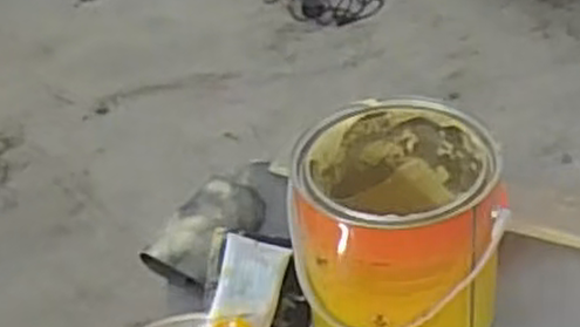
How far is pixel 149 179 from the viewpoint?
161.5 cm

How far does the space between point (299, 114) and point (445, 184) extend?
96.7cm

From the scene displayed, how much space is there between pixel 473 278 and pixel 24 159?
47.96 inches

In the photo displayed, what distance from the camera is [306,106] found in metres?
1.741

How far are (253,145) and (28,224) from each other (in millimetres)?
417

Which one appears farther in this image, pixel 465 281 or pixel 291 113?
pixel 291 113

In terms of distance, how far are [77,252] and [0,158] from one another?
0.334 m

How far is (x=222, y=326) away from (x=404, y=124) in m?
0.224

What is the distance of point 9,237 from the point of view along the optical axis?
4.869 ft

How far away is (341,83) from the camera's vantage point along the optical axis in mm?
1775

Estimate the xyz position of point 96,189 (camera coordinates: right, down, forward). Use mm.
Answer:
(-331, 46, 1589)

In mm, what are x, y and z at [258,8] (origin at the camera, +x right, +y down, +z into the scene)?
(-66, -338, 1996)

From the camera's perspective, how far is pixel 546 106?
1645 millimetres

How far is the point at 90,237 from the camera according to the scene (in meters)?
1.504

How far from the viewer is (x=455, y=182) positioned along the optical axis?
0.756 metres

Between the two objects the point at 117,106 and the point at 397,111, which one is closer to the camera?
the point at 397,111

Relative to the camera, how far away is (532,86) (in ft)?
5.545

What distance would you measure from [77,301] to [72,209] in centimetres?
18.5

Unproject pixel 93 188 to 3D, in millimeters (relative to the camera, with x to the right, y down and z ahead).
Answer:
(-338, 44, 1592)

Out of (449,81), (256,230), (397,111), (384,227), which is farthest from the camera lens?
(449,81)

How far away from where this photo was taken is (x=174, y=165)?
1.652m

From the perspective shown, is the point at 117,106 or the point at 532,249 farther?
the point at 117,106

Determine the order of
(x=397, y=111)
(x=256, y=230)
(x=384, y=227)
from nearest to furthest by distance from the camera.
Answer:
(x=384, y=227), (x=397, y=111), (x=256, y=230)
